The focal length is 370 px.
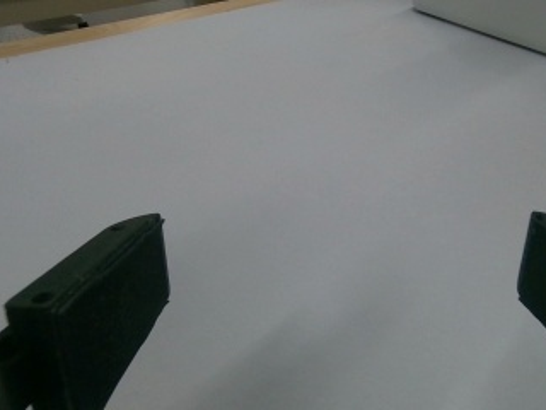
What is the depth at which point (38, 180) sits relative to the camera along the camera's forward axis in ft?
0.684

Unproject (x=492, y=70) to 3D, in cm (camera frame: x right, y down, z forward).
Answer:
(19.5, -11.9, 31.1)

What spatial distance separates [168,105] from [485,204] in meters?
0.214

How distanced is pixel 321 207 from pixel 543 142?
167 millimetres

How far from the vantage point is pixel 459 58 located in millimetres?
328

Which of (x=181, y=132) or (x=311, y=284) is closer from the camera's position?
(x=311, y=284)

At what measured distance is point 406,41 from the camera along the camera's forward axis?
35.5 cm

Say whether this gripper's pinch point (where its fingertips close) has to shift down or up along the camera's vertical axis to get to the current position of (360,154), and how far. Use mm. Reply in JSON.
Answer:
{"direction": "up", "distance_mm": 38}

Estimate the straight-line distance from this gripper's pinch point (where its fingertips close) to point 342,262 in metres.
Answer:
0.058

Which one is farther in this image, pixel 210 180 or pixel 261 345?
pixel 210 180

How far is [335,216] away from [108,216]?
11.2 cm

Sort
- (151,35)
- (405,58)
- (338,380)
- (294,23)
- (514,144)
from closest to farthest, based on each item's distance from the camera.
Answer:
(338,380)
(514,144)
(405,58)
(151,35)
(294,23)

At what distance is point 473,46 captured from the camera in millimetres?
348

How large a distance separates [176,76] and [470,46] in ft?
0.916

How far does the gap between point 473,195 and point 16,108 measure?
0.296m

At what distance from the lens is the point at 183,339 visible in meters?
0.142

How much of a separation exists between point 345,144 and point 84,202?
150 millimetres

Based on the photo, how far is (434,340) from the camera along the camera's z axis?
0.138 metres

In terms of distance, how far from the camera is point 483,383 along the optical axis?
12.6 cm

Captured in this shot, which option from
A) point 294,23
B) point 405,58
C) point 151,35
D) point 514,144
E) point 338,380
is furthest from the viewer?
point 294,23

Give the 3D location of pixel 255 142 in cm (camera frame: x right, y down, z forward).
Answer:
(-1.1, -3.9, 23.3)

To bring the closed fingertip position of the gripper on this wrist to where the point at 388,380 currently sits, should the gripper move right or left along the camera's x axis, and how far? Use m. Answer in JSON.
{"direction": "right", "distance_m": 0.022}

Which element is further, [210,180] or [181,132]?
[181,132]

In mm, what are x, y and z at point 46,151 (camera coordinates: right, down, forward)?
(-131, -31, 227)

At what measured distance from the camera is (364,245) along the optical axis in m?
0.173

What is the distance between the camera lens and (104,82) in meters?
0.288

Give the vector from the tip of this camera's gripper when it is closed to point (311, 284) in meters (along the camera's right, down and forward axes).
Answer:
(-0.003, 0.027, 0.046)
